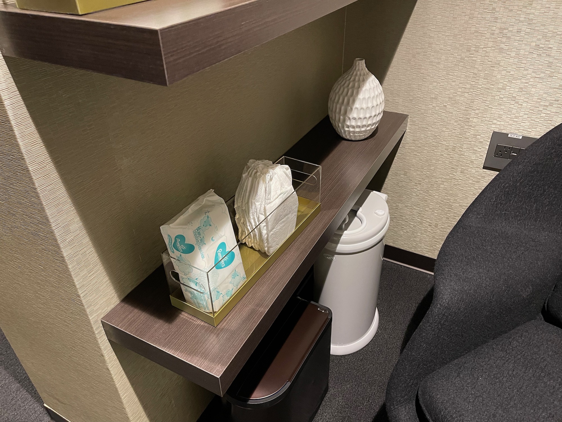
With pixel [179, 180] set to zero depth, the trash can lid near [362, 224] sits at thirty-two centimetres.
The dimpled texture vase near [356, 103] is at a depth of one hundred twenty-nine centimetres.
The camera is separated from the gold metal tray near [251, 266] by ninety-nine centimetres.
